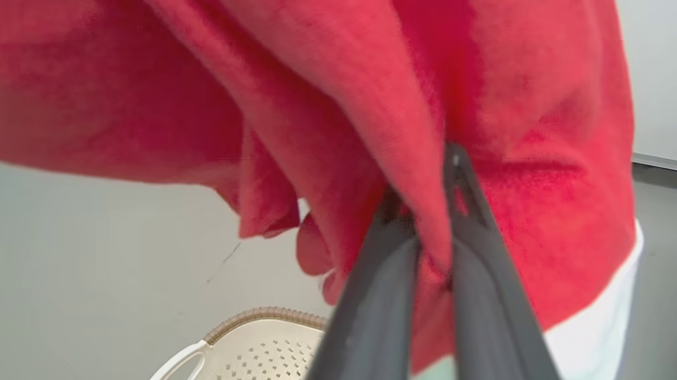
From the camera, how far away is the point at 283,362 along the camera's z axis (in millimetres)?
550

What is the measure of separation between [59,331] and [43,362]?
0.044 m

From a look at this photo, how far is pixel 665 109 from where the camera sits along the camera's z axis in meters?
0.561

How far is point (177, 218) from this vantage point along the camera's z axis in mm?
835

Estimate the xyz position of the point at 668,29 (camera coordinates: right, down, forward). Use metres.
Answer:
(0.414, -0.201, 0.484)

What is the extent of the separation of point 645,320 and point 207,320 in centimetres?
58.8

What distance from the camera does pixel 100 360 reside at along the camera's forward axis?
68.3 cm

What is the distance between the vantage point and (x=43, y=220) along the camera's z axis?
0.894 meters

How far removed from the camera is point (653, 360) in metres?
0.511

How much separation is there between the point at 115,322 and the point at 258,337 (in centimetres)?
30.3

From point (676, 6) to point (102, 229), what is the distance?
927 mm

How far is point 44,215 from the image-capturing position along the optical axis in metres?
0.903

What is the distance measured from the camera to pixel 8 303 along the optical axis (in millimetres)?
779

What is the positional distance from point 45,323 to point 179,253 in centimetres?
19.1

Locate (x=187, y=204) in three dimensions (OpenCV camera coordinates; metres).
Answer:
(-0.252, 0.021, 0.852)

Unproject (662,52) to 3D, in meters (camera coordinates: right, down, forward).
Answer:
(0.421, -0.178, 0.507)

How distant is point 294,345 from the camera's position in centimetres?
51.8

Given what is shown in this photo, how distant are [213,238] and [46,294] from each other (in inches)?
9.55
